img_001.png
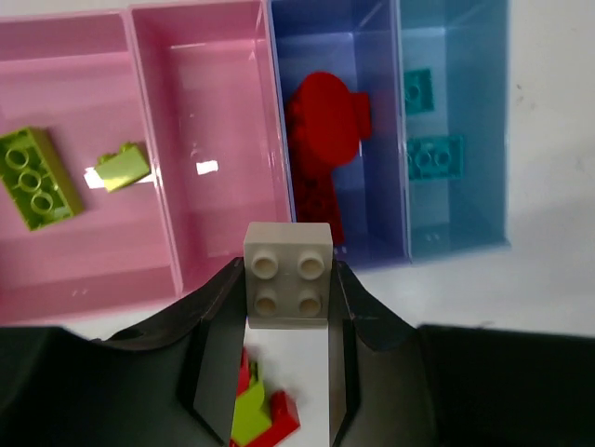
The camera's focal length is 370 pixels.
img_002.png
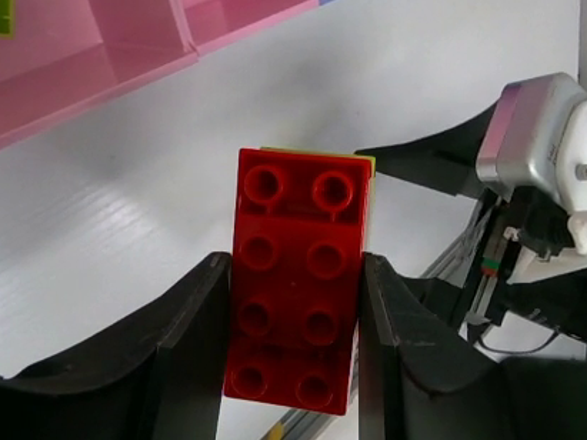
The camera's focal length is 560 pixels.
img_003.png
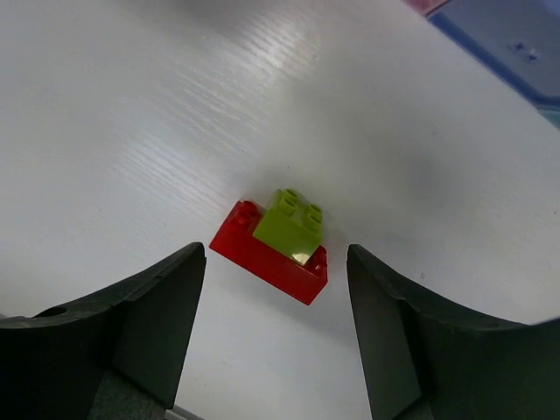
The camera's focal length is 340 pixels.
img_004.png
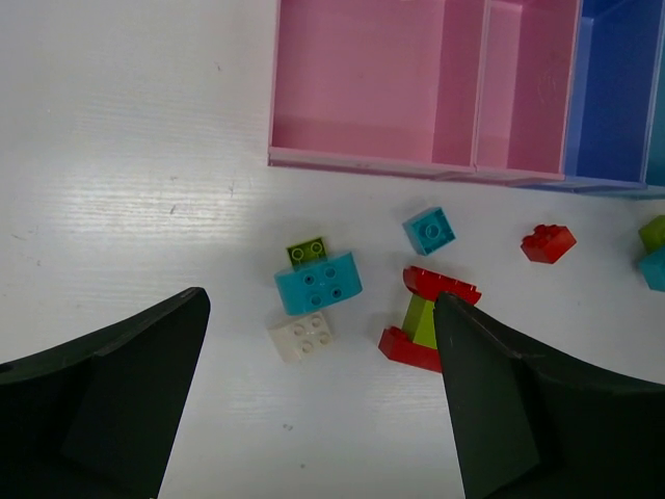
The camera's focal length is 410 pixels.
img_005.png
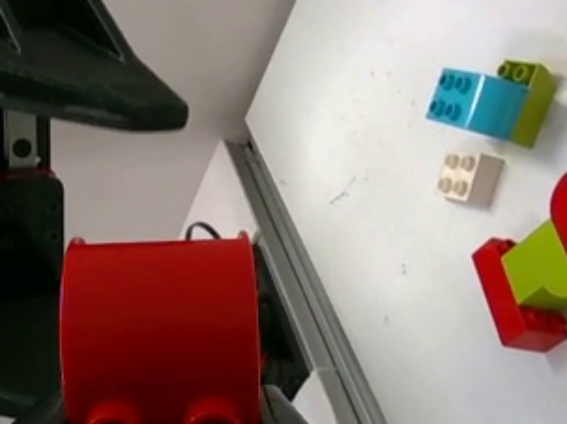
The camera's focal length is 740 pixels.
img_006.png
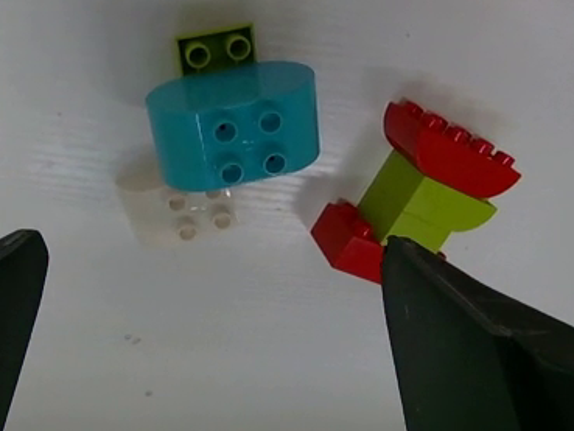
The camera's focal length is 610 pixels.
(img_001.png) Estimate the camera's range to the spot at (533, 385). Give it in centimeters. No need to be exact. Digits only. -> 3
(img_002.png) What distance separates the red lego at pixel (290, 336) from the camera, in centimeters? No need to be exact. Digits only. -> 14
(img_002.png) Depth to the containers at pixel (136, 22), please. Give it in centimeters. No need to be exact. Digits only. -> 24
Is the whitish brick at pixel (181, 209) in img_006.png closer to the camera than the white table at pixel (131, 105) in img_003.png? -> no
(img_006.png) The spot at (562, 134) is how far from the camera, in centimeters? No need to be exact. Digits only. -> 33
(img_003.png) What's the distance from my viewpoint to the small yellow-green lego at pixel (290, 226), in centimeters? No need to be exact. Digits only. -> 17
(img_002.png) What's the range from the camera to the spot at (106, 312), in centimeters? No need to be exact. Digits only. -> 31
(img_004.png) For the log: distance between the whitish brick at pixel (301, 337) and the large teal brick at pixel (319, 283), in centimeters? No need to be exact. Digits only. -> 6
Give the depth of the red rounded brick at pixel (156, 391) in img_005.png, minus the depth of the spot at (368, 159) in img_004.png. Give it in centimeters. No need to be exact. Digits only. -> -17
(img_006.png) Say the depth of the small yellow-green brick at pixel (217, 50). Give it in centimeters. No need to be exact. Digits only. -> 23
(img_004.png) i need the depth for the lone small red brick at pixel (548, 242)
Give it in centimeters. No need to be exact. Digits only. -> 36
